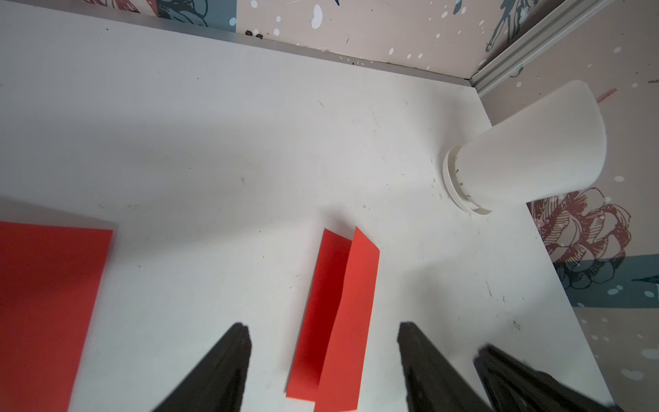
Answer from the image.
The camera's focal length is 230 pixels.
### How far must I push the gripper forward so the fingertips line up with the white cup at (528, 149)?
20.7 cm or so.

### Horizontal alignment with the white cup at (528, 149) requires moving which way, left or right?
From what I can see, right.

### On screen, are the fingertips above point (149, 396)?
Yes.

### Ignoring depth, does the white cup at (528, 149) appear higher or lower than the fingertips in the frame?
In the frame, the white cup at (528, 149) appears higher than the fingertips.

